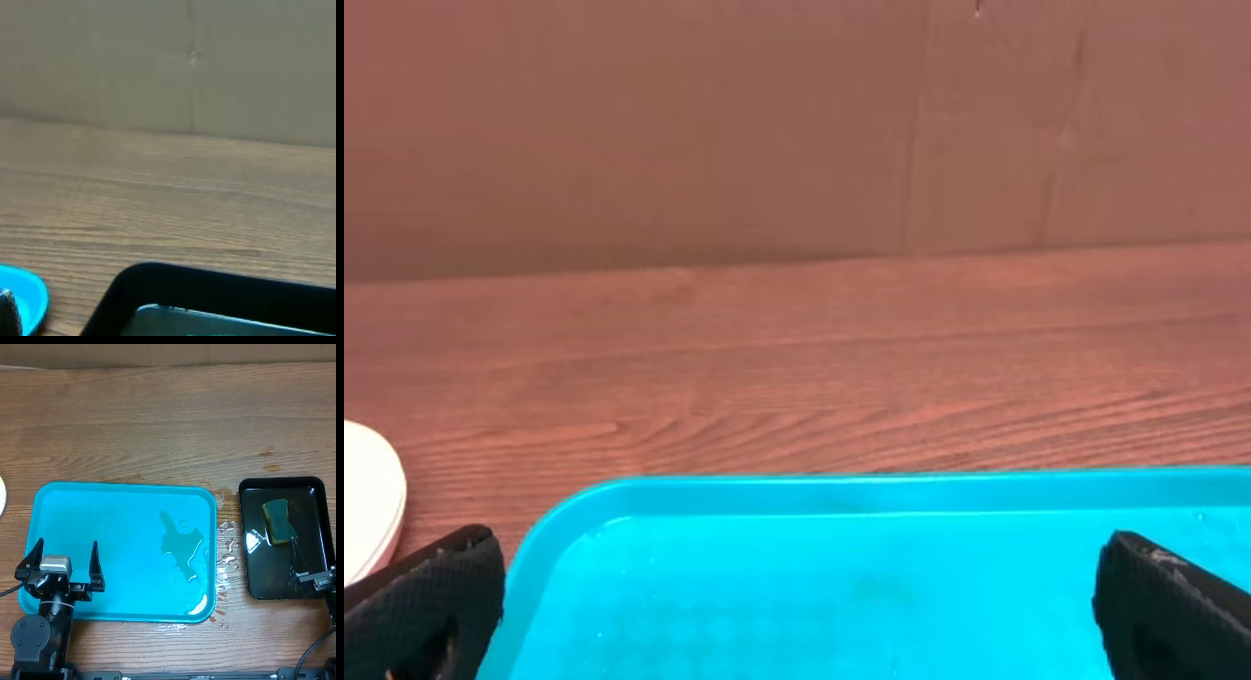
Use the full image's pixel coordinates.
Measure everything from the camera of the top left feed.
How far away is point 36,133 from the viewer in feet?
2.290

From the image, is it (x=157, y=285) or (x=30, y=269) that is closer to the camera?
(x=157, y=285)

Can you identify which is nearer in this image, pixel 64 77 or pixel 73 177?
pixel 73 177

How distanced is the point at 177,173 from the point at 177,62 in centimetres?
16.9

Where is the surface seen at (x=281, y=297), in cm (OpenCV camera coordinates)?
(8.2, 9.4, 30.7)

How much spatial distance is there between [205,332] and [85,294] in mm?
110

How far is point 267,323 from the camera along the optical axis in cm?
32.0

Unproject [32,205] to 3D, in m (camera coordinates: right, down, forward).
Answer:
(-0.149, 0.041, 0.504)

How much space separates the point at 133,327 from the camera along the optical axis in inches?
12.96

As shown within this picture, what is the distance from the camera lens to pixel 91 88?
0.685 meters

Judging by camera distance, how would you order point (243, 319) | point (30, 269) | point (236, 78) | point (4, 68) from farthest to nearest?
point (4, 68), point (236, 78), point (30, 269), point (243, 319)

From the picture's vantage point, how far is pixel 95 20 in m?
0.628

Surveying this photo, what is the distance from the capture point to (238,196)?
0.500 m

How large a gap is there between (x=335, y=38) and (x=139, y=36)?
270 millimetres

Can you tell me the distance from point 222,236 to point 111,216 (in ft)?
0.405

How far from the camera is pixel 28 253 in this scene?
1.401 ft

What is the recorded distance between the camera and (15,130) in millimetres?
707

